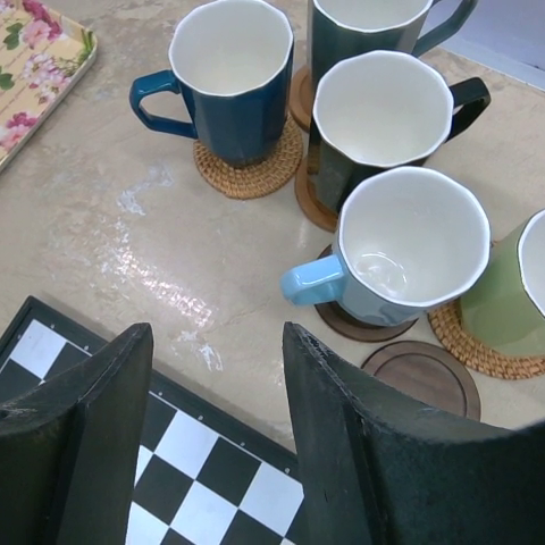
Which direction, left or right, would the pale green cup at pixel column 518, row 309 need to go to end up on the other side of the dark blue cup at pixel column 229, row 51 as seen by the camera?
Left.
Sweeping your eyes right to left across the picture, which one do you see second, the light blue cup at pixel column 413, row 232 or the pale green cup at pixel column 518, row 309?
The light blue cup.
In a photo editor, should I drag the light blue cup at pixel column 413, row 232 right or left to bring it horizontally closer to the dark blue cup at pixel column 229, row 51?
Left.
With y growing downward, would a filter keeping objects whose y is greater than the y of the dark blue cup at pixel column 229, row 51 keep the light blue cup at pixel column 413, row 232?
Yes.
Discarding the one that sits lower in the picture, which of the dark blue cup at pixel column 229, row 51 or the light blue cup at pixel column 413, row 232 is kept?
The dark blue cup.
